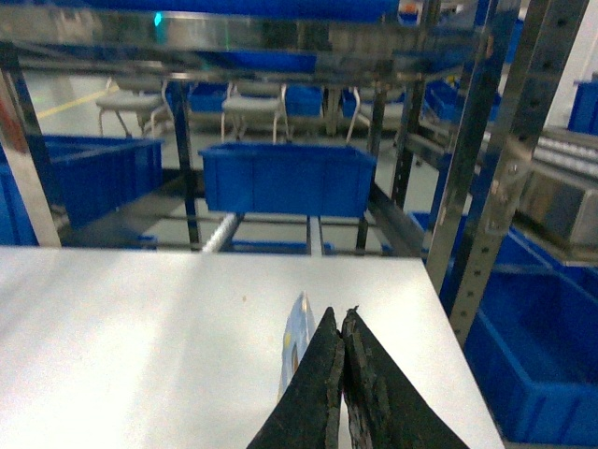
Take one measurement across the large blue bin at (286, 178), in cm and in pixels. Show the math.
Actual size ≈ 44.6 cm
Opposite edges: (205, 176), (369, 182)
Size in pixels = √((369 - 205)² + (182 - 176)²) = 164 px
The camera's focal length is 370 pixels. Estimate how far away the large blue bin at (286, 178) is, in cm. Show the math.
Distance from the camera = focal length × actual size / size in pixels = 370 × 44.6 / 164 = 100.6 cm
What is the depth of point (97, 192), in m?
0.900
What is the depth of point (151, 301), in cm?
51.4
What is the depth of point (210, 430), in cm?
35.2
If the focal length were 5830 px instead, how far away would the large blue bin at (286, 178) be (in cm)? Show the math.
Distance from the camera = focal length × actual size / size in pixels = 5830 × 44.6 / 164 = 1585.5 cm
